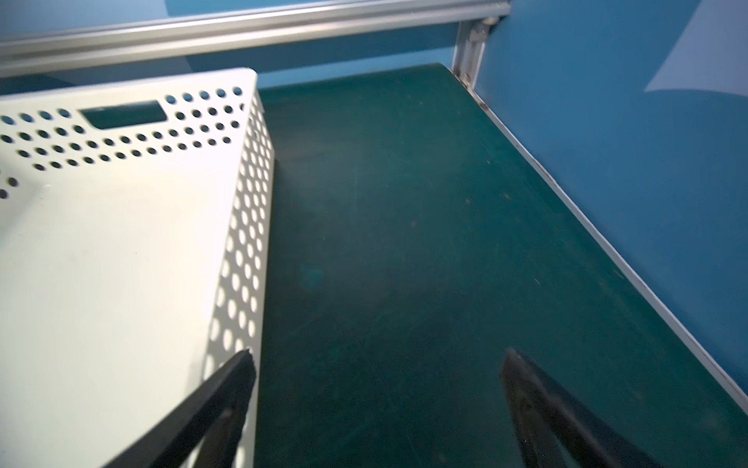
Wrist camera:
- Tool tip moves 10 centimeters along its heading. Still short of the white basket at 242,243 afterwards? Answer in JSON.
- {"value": false}
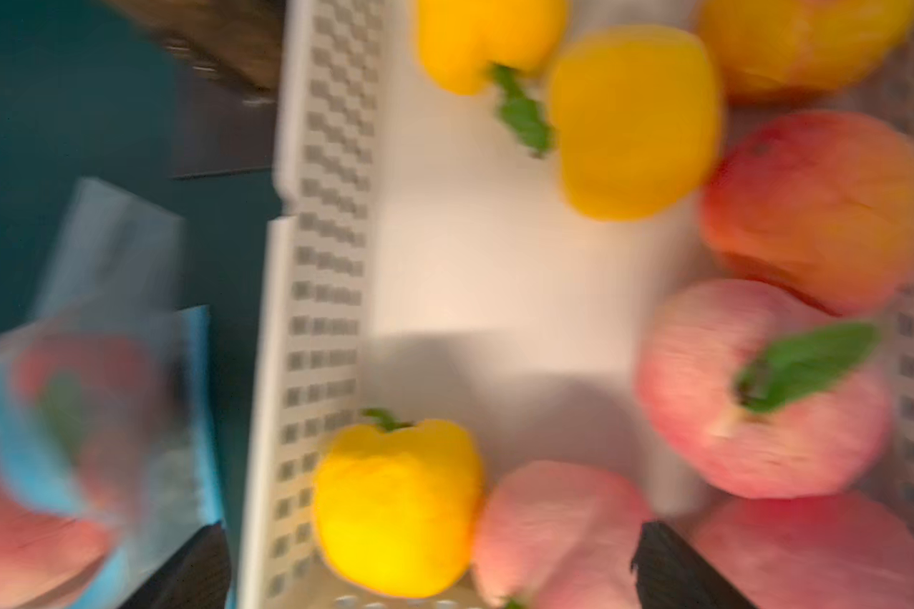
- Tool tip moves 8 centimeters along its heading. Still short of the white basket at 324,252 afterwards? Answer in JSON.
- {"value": true}
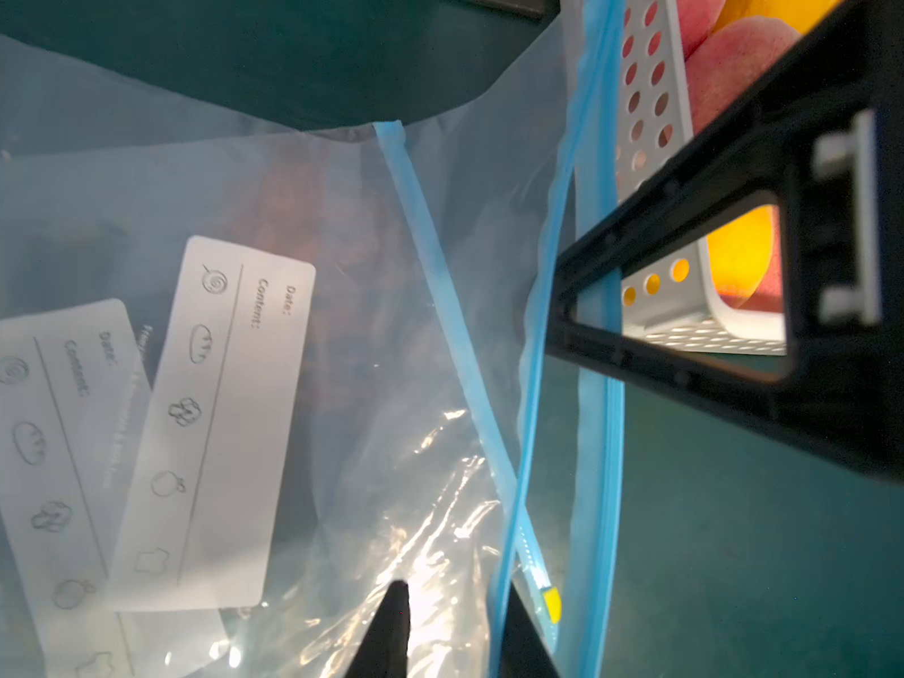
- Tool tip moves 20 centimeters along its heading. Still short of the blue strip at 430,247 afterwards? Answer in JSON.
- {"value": false}
